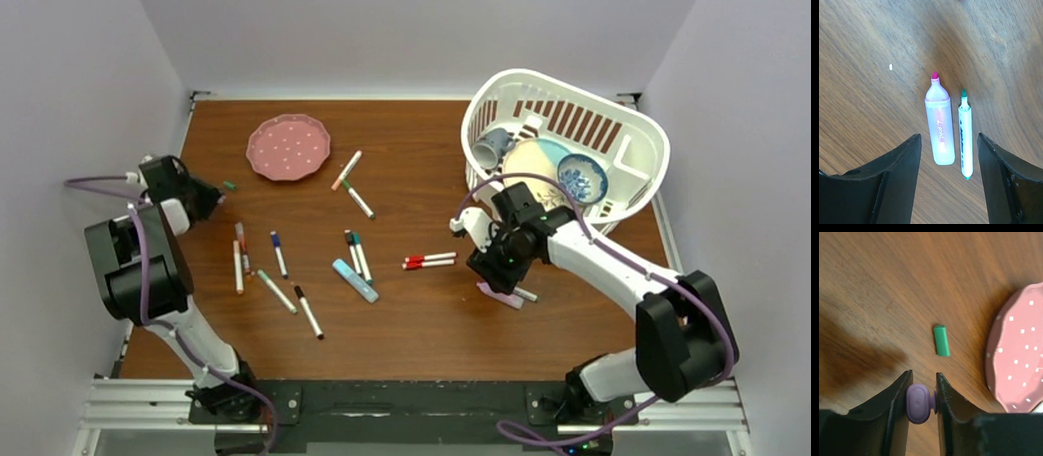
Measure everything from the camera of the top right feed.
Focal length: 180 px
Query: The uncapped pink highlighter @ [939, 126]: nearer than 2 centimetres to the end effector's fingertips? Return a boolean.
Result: False
